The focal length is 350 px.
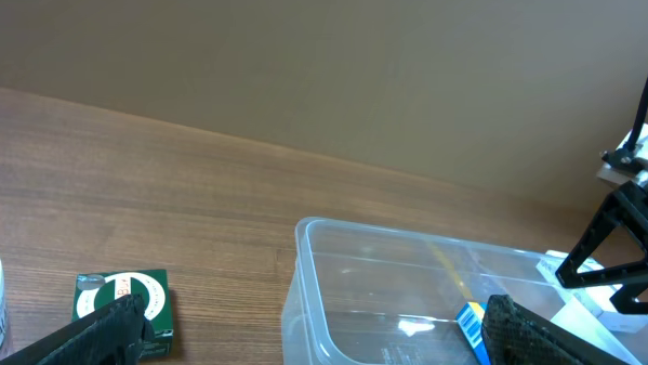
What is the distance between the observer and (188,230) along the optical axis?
0.366 metres

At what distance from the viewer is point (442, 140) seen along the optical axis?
0.654 metres

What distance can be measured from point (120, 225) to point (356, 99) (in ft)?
1.306

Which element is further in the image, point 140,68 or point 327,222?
point 140,68

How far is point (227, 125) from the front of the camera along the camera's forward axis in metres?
0.578

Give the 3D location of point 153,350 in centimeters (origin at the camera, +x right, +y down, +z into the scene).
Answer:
(-11.8, 11.6, 23.6)

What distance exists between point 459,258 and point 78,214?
14.47 inches

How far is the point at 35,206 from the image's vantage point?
32.8 centimetres

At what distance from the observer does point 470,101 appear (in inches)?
24.37

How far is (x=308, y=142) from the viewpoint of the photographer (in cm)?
61.7

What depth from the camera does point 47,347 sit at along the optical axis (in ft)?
0.206

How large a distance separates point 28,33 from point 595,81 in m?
0.902

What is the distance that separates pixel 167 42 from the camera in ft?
1.633

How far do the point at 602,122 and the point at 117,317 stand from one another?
2.807ft

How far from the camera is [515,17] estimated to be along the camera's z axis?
1.810 ft

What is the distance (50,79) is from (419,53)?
1.819 ft

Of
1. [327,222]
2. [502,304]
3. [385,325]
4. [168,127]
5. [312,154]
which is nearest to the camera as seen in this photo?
[502,304]

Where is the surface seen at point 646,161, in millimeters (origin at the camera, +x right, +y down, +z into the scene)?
(260, -17, 286)

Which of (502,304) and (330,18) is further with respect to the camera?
(330,18)

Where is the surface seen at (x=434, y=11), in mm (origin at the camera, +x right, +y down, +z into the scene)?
(165, -255, 529)

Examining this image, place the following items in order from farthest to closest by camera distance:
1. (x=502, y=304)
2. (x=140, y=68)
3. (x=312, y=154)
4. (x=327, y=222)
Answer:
(x=312, y=154)
(x=140, y=68)
(x=327, y=222)
(x=502, y=304)

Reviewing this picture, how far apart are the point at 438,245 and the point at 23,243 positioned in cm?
35.7

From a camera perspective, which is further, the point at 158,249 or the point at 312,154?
the point at 312,154
